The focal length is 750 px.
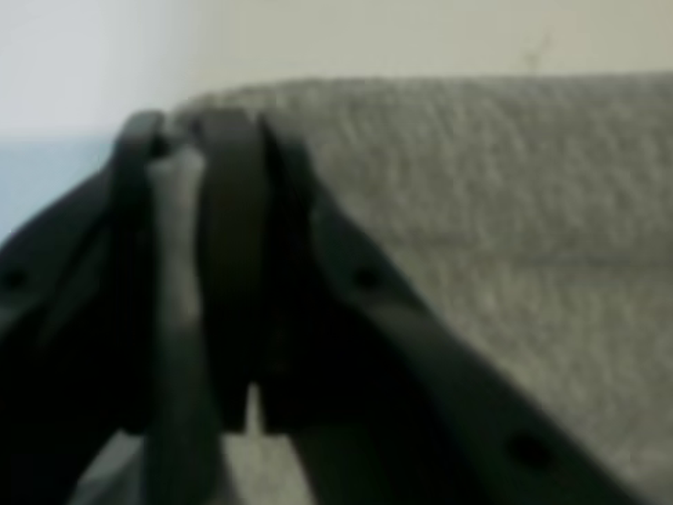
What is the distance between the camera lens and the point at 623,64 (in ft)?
0.718

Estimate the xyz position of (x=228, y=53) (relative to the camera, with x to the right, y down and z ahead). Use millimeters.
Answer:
(-31, -56, 207)

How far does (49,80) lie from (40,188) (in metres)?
0.032

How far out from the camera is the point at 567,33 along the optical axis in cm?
21.9

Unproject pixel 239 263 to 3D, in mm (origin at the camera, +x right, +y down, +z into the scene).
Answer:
(-13, 1, 100)

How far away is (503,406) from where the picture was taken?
71 mm

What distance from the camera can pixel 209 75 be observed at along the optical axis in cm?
20.5

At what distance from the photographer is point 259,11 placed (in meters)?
0.210

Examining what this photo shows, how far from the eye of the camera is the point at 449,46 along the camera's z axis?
0.214 m

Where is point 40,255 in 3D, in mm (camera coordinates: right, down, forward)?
(-36, 0, 87)

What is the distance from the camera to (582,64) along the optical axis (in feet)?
0.715

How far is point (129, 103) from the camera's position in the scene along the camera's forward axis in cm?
20.1

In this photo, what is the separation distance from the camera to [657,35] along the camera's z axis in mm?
222

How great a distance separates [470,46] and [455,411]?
0.164 m
